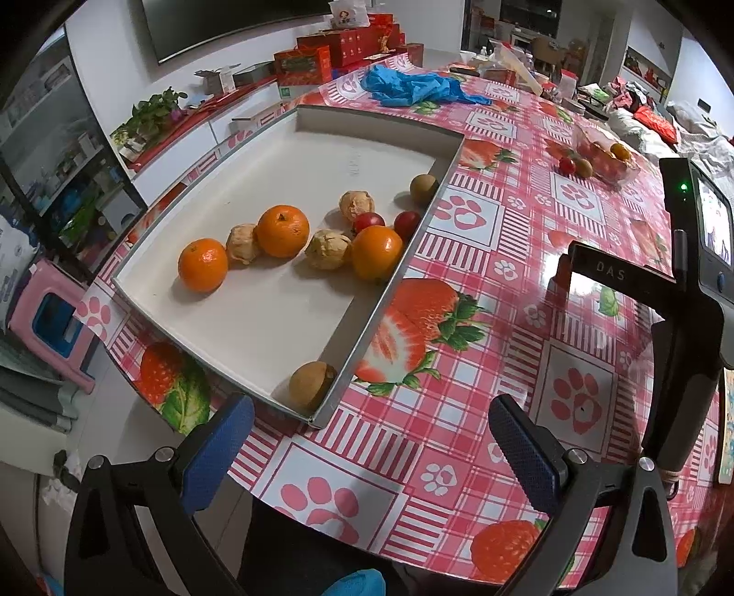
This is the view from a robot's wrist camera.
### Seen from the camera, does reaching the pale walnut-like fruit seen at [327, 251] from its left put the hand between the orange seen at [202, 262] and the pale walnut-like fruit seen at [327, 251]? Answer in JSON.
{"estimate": "yes"}

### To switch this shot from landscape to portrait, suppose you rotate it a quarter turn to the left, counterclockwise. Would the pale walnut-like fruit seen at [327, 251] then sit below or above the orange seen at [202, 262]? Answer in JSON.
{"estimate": "above"}

